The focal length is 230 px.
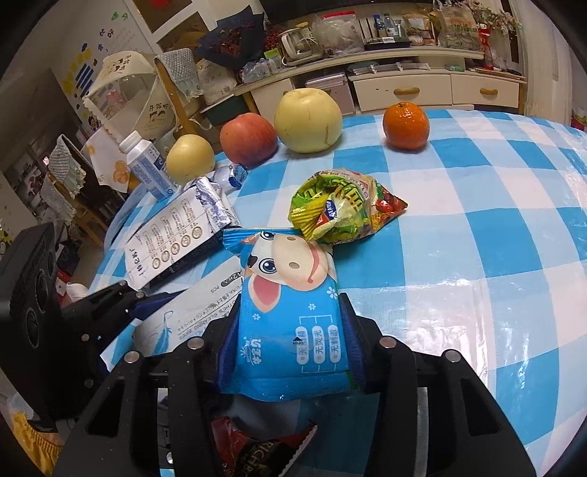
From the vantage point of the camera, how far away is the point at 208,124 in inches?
51.90

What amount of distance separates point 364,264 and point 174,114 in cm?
137.9

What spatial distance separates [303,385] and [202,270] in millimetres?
151

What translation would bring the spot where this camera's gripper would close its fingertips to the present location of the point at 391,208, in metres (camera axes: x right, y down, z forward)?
(0.067, -0.061, 0.019)

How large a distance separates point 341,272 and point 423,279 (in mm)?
55

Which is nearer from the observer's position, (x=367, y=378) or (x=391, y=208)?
(x=367, y=378)

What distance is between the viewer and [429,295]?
115 mm

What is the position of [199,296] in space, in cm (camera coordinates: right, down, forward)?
(-7.0, 3.9, 15.3)

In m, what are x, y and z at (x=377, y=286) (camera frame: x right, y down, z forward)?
(0.051, 0.027, 0.132)

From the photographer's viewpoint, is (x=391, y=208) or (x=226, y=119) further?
(x=226, y=119)

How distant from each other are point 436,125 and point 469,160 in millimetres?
82

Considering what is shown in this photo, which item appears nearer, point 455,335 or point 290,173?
point 455,335

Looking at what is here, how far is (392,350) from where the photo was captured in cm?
7.0

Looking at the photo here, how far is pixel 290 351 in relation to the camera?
8.9cm

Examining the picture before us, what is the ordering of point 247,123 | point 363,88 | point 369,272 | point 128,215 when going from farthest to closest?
point 363,88 > point 128,215 > point 247,123 > point 369,272

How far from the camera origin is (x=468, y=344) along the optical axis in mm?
87

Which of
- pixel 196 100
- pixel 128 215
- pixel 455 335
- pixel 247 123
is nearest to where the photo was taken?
pixel 455 335

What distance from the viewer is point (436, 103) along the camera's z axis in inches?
34.33

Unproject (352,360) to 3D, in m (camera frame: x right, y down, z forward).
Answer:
(0.023, 0.048, 0.081)

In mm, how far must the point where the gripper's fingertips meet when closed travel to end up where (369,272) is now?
51

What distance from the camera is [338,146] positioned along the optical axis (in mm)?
246

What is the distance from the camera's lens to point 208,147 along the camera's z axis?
304 millimetres

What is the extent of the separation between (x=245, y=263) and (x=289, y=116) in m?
0.176

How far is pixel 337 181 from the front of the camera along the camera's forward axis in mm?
128

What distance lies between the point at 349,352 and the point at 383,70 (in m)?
1.291

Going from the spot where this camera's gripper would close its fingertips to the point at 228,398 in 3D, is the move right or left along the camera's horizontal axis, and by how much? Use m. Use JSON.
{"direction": "left", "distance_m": 0.044}

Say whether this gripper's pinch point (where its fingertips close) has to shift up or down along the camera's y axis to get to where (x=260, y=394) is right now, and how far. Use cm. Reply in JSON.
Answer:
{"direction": "down", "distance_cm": 2.9}
